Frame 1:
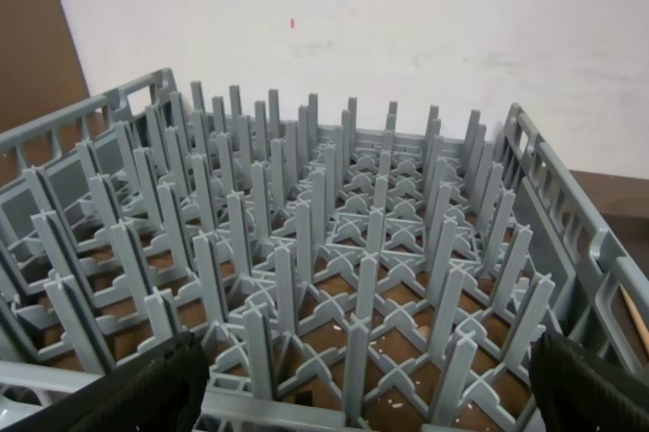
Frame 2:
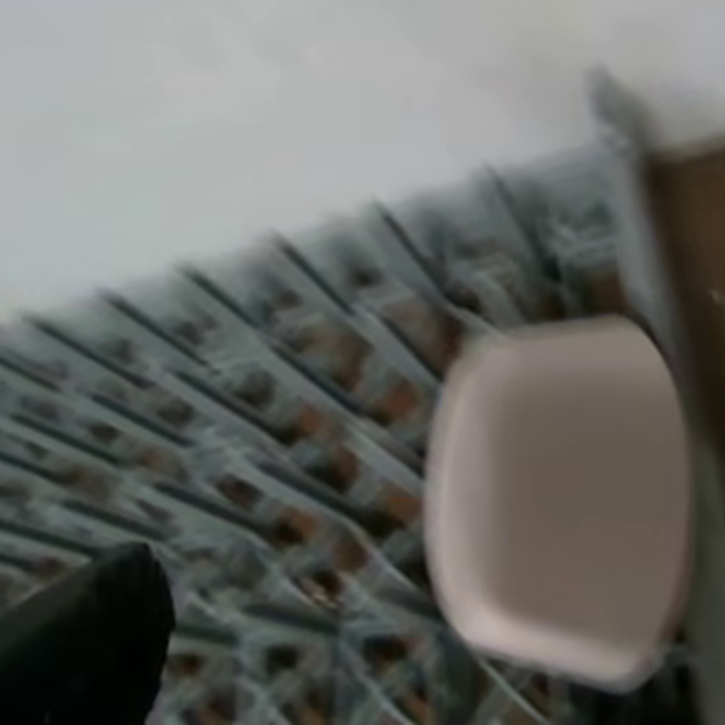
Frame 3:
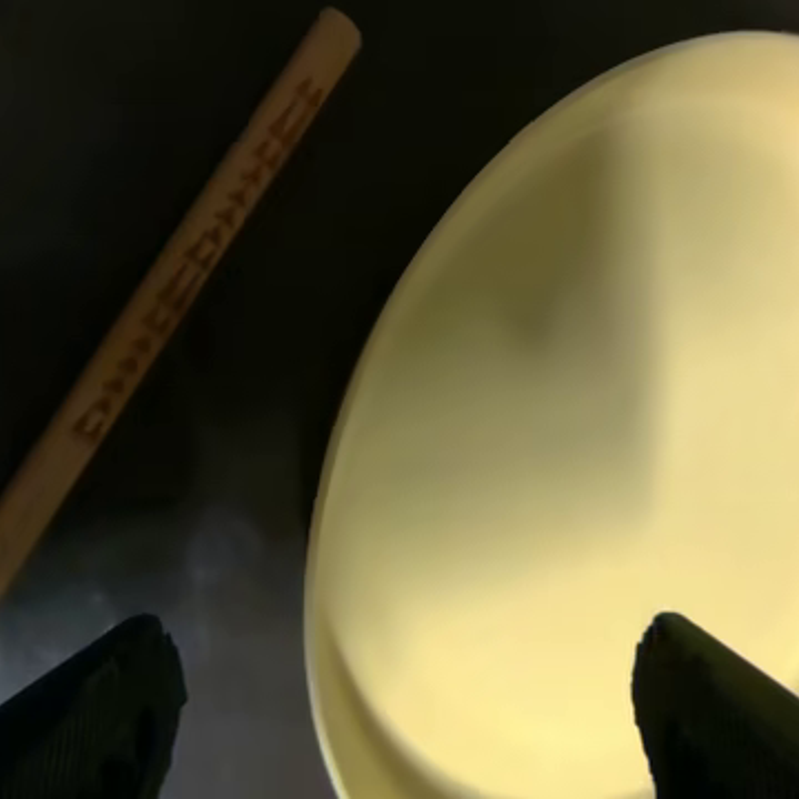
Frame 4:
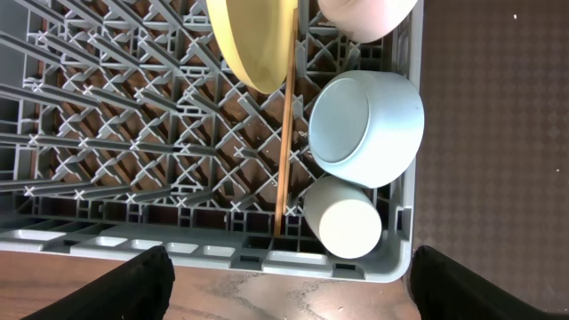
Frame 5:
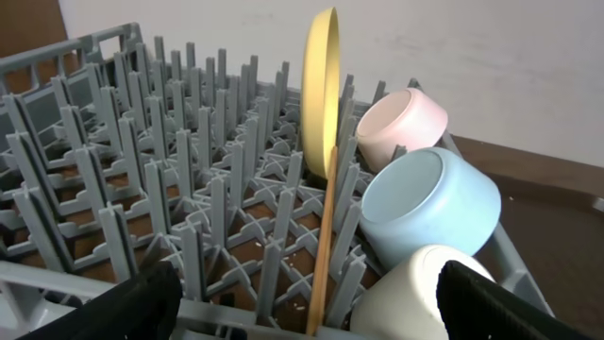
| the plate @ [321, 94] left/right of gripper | Right |
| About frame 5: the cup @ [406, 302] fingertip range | 10.4 centimeters |
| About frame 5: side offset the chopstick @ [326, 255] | Right: 1.9 centimeters |
